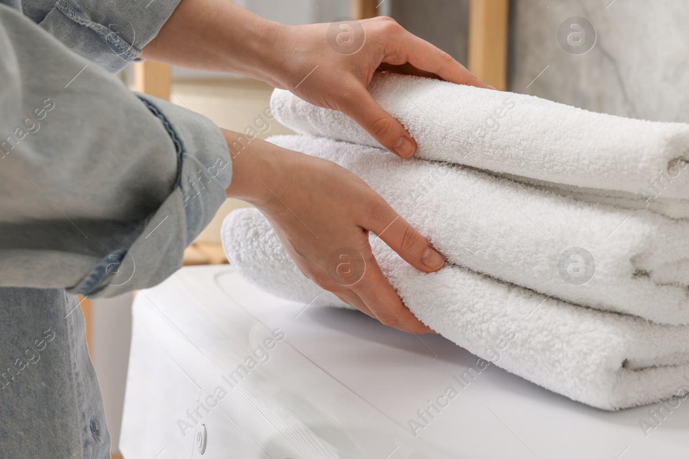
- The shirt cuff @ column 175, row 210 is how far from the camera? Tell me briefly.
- Depth: 27.2in.
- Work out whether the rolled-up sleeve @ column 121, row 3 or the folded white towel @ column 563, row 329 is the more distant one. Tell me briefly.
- The rolled-up sleeve, I'd say.
